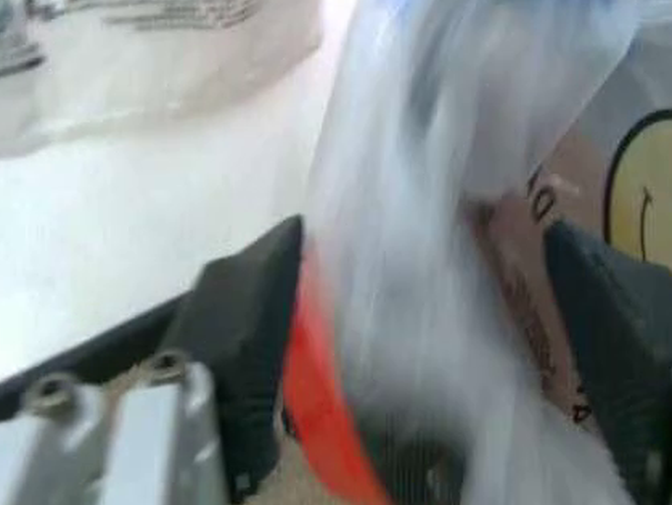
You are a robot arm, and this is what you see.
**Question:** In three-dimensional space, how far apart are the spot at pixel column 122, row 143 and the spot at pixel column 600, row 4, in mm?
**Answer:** That's roughly 350 millimetres.

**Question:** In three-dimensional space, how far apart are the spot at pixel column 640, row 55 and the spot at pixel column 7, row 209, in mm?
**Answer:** That's roughly 426 millimetres.

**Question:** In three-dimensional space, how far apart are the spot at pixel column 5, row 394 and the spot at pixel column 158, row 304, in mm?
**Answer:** That's roughly 140 millimetres.

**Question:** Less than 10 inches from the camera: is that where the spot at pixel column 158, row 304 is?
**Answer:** nope

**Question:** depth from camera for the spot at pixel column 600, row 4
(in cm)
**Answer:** 20 centimetres or so.

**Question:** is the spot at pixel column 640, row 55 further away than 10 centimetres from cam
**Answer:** yep

